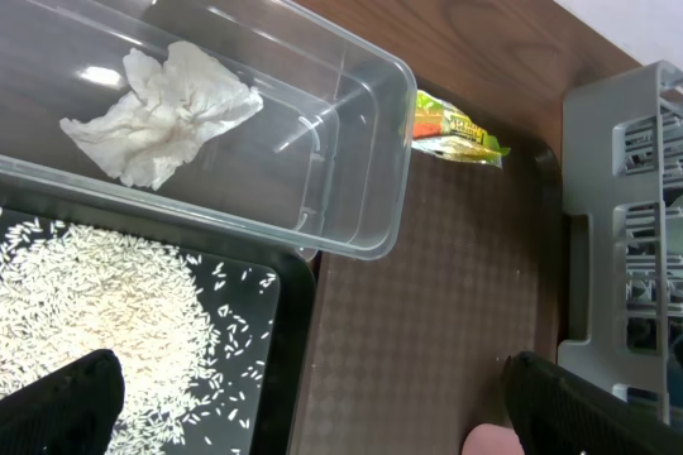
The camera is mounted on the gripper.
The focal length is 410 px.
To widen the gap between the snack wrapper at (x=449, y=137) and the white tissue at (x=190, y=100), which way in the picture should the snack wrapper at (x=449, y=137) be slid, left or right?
Right

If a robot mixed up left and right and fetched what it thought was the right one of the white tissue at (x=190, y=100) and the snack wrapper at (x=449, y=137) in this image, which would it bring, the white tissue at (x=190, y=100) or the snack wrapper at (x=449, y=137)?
The white tissue

